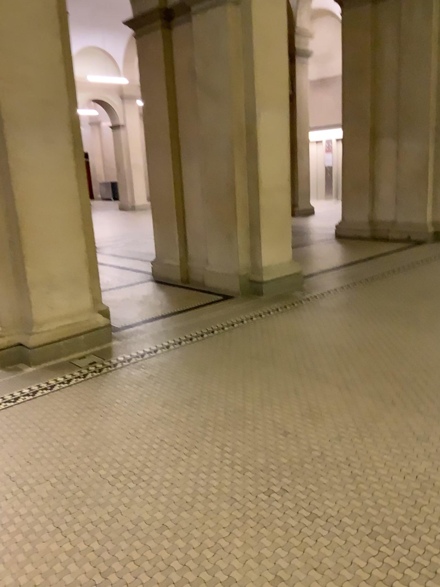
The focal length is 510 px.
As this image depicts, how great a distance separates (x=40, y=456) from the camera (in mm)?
2655

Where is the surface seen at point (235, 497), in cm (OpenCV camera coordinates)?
(7, 89, 224)

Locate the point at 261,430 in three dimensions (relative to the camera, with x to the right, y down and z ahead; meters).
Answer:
(0.23, 0.74, 2.80)

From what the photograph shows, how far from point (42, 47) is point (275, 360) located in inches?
113

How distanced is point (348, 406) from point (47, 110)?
3.00 metres

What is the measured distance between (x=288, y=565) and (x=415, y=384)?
175cm

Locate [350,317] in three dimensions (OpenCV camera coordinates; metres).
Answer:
(1.20, 0.22, 4.68)

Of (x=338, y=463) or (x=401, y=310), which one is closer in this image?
(x=338, y=463)

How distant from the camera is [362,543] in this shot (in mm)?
1944

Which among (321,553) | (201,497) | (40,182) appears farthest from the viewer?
(40,182)

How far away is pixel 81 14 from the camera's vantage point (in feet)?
13.7

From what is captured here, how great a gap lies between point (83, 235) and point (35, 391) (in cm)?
140

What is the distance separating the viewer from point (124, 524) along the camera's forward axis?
2116 mm

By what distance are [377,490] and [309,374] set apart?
1.29 m

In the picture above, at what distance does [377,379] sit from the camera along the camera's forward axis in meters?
3.35

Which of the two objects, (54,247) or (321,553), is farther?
(54,247)

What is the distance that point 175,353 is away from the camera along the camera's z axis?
401 cm

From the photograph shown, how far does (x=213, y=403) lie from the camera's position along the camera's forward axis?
10.3 feet

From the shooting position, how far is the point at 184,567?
1.88 m

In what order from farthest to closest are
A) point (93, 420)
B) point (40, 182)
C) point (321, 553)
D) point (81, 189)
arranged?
point (81, 189), point (40, 182), point (93, 420), point (321, 553)

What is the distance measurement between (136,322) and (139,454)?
7.56 feet

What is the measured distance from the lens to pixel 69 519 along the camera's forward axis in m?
2.17
